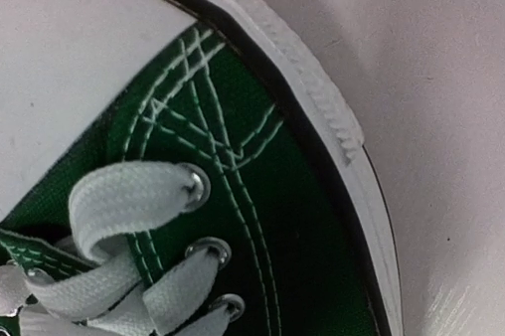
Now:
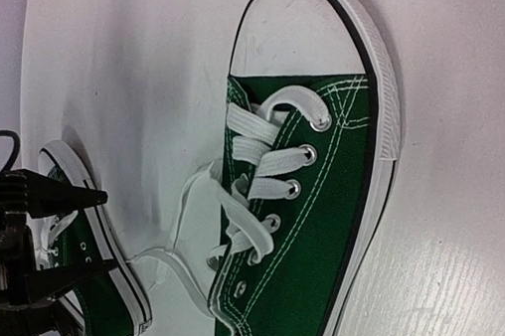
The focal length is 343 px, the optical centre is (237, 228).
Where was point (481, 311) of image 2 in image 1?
[481, 333]
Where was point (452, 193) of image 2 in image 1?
[476, 169]
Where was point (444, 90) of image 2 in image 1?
[485, 4]
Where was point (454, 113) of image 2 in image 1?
[497, 43]
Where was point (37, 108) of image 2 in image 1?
out of view
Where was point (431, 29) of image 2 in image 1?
out of view
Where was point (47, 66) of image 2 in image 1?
out of view
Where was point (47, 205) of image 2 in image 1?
out of view
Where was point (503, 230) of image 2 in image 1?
out of view
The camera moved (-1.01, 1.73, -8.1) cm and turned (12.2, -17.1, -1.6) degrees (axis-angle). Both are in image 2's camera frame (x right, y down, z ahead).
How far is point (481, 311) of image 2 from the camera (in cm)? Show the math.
In image 1: (481, 333)
Lens distortion: too large to triangulate
Estimated depth ≈ 14.1 cm
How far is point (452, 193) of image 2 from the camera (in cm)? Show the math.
In image 1: (476, 169)
Lens distortion: too large to triangulate
Estimated depth ≈ 14.2 cm
